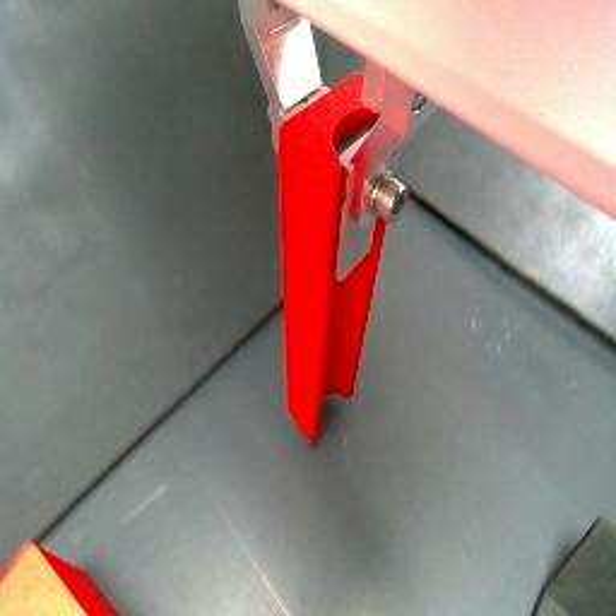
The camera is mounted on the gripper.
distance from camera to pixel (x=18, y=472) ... 20.3 cm.
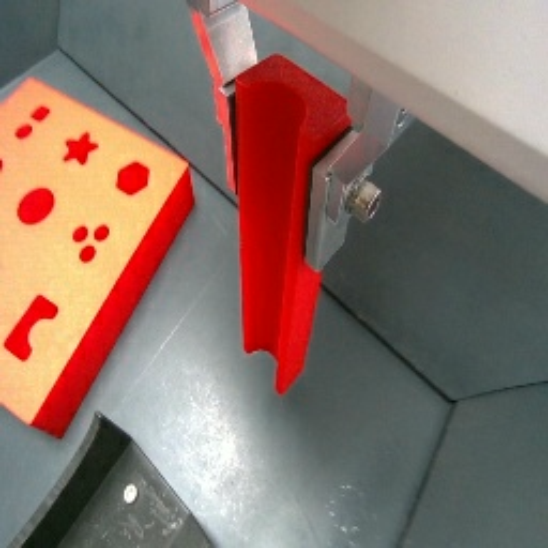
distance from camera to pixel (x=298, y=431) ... 30.7 cm.
